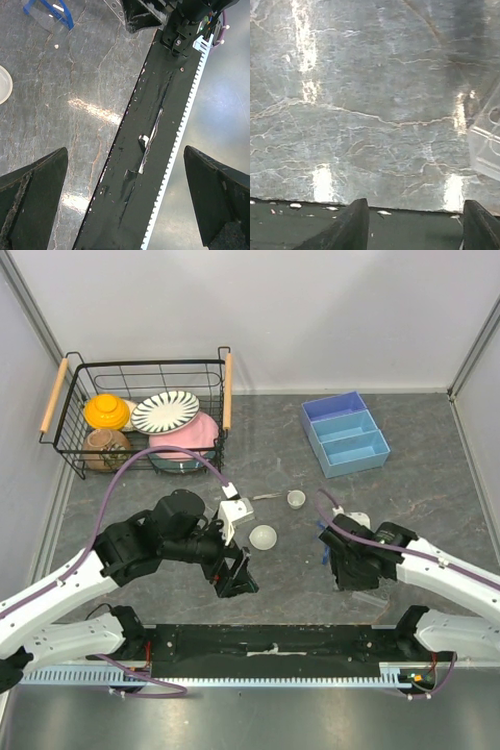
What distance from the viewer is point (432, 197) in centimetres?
22.4

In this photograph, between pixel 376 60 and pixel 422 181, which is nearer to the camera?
pixel 376 60

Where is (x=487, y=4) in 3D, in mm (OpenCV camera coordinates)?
(52, -55, 164)

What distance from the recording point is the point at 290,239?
10.18 inches

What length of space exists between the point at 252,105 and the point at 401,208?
110mm

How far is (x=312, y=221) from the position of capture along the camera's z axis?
0.809 feet

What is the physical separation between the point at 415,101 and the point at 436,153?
0.04m

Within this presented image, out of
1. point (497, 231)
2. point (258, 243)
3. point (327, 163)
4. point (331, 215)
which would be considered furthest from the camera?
point (258, 243)

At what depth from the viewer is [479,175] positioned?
0.21m

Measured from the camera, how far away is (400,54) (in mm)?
181

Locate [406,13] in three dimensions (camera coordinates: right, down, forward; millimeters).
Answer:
(15, -52, 172)

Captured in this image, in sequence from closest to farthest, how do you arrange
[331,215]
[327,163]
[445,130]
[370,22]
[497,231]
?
[497,231]
[370,22]
[445,130]
[327,163]
[331,215]

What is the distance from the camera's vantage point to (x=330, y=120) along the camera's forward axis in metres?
0.21

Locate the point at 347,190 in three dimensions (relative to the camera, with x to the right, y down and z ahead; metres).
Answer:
(-0.017, 0.042, 0.230)

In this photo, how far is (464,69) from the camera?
180mm

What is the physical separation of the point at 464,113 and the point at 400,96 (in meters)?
0.04

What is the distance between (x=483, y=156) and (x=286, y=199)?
0.13 meters

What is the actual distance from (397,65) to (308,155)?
79 millimetres

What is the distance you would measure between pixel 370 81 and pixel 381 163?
0.170 ft

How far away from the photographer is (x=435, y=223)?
0.765 feet

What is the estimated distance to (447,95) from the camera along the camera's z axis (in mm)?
188

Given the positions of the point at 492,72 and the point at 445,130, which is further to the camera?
the point at 445,130

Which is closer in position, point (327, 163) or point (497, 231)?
point (497, 231)
